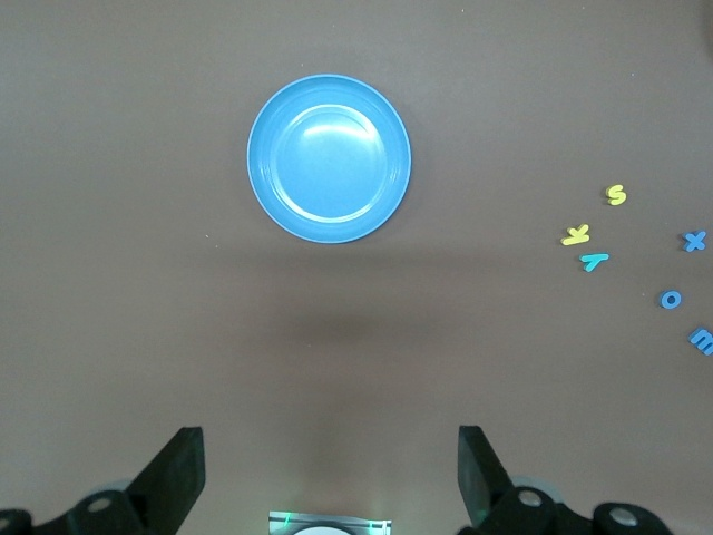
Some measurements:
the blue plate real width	19.7 cm
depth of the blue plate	53.0 cm
